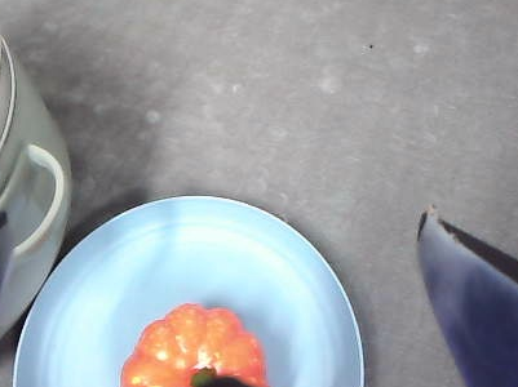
Operator: How far forward along the gripper's axis does the plate at <297, 285> sit relative to the gripper's fingertips, in inches?
Robot: 7.5in
Operator: How far forward along the gripper's axis does the pumpkin at <196, 376> sit relative to the gripper's fingertips, in inches?
Robot: 4.4in
Operator: Gripper-to-plate at <297, 285> alignment offset, please. Answer in inches.
Robot: right: 2.0in and down: 6.4in
Operator: How far is the pumpkin at <196, 376> displaced sideways from the gripper fingers, in inches?
Robot: left: 0.4in
